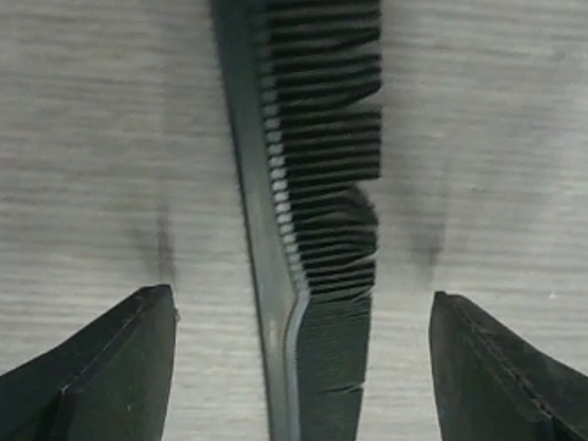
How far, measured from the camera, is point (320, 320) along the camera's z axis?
0.534ft

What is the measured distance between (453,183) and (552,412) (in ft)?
0.20

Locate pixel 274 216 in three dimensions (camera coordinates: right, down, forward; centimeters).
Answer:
(-0.3, -0.1, 14.2)

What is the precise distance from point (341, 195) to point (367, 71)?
0.03m

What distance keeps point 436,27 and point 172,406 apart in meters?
0.12

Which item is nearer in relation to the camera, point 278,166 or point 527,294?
point 278,166

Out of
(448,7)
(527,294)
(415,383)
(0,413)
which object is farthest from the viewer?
(415,383)

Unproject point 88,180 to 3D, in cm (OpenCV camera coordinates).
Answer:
(-3.6, -0.7, 13.5)

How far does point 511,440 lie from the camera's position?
0.284ft

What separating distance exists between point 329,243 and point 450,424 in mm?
42

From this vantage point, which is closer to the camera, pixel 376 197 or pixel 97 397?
pixel 97 397

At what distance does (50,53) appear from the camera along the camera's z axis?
118 mm

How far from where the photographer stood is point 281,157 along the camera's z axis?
131 millimetres

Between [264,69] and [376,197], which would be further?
[376,197]

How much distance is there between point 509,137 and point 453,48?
0.02 m

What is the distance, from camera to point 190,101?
12.4cm

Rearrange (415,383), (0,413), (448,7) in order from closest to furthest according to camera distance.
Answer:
1. (0,413)
2. (448,7)
3. (415,383)

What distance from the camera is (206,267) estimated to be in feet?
0.50

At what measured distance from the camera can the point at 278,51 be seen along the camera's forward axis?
117 mm

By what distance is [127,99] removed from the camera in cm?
12.4

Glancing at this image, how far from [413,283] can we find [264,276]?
0.102 feet

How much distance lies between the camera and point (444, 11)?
11.4 cm

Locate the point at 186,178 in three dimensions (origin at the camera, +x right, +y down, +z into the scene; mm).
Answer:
(-19, -8, 136)
